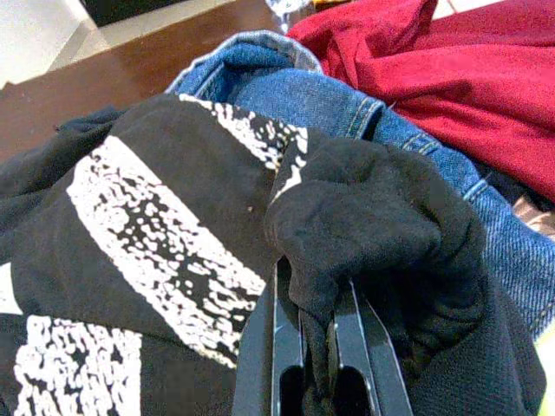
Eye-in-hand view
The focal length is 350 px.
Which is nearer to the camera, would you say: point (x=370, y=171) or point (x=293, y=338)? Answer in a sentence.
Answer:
From the camera's viewpoint, the closer of point (x=370, y=171) and point (x=293, y=338) is point (x=293, y=338).
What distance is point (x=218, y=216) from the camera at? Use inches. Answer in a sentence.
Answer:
In this image, the depth of point (x=218, y=216) is roughly 4.8 inches.
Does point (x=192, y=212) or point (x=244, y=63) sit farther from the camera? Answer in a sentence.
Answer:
Out of point (x=192, y=212) and point (x=244, y=63), the one further from the camera is point (x=244, y=63).
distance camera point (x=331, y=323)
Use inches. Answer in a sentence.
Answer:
Point (x=331, y=323) has a depth from the camera of 2.9 inches.
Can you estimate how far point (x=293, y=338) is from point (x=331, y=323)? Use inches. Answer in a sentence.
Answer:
Taking depth into account, point (x=331, y=323) and point (x=293, y=338) are 0.4 inches apart.
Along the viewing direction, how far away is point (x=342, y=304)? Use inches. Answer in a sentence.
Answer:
The camera depth at point (x=342, y=304) is 3.1 inches.
